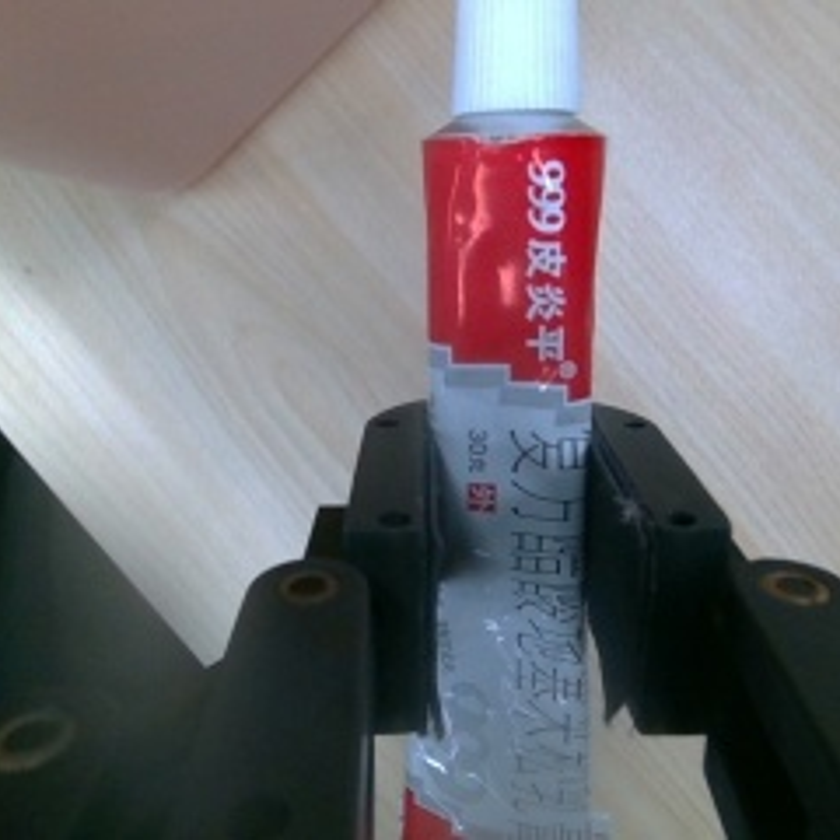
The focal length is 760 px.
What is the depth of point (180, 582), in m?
0.209
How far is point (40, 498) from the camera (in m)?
0.261
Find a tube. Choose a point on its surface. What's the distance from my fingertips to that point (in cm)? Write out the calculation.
Where the fingertips would meet: at (496, 463), depth ≈ 11.2 cm
Tube: at (512, 162), depth ≈ 8.3 cm
Ahead = object depth − fingertip depth = 8.3 − 11.2 = -2.9 cm
Right of the fingertips ≈ 0.0 cm
Down from the fingertips ≈ -3.5 cm
Distance = √(ahead² + right² + down²) = √((-2.9)² + 0.0² + (-3.5)²) = 4.5 cm
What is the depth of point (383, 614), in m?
0.077
